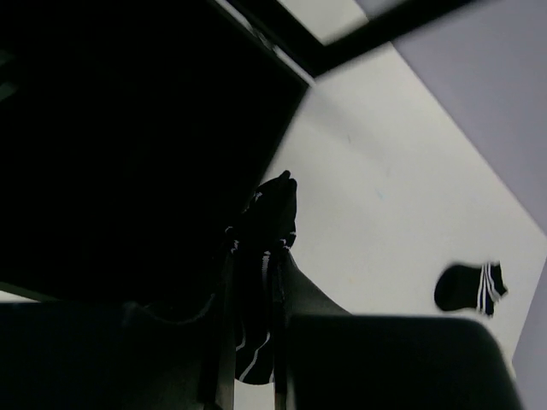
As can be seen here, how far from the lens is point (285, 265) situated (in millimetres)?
110

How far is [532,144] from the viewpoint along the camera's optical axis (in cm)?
48.4

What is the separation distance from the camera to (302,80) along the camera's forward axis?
0.937 feet

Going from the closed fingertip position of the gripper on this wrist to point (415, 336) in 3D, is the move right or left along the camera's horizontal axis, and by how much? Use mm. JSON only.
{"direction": "right", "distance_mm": 20}

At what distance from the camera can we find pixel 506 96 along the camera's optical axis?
42.9 cm

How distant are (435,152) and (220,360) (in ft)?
1.702

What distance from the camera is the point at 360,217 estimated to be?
0.438 meters

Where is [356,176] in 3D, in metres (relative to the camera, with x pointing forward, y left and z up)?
(0.430, -0.109, 0.040)

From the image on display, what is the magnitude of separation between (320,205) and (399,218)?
0.468ft

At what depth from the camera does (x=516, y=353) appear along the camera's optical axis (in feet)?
2.302

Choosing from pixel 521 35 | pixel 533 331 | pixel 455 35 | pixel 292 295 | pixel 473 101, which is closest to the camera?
pixel 292 295

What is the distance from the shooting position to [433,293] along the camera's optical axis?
1.737 ft

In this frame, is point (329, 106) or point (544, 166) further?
point (544, 166)

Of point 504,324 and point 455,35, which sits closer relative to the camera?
point 455,35

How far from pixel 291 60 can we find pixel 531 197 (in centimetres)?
57.6

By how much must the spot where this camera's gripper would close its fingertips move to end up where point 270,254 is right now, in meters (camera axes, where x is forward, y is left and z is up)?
(-0.029, -0.005, 0.001)

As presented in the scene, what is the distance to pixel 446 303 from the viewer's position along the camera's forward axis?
1.782ft

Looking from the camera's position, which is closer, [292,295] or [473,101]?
[292,295]

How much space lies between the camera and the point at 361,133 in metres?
0.429

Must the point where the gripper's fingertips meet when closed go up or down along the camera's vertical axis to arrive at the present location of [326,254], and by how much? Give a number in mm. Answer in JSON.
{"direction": "down", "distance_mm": 42}

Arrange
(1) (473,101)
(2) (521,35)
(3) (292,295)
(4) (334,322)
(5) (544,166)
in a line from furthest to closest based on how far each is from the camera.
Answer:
(5) (544,166) → (1) (473,101) → (2) (521,35) → (3) (292,295) → (4) (334,322)

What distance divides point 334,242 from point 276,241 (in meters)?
0.299

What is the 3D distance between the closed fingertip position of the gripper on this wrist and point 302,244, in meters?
0.252

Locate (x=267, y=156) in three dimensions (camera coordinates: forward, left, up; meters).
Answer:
(0.282, 0.004, 0.043)

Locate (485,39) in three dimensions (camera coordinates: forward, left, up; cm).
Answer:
(37.0, -23.9, 18.8)

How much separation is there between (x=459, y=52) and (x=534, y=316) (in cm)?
62.7

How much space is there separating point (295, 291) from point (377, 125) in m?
0.399
